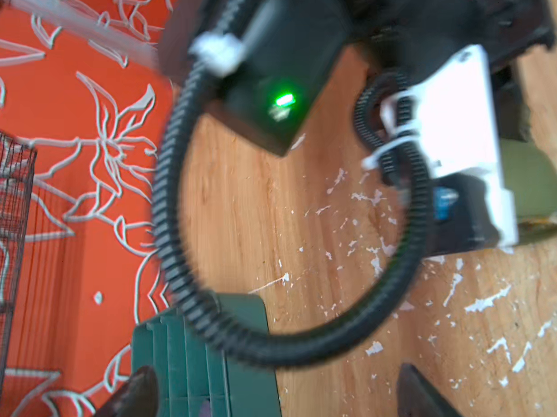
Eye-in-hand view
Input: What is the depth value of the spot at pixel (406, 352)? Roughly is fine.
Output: 280 millimeters.
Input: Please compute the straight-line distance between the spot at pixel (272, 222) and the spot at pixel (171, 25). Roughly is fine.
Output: 333 millimeters.
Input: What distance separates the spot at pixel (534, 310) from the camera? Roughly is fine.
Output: 220 millimeters.
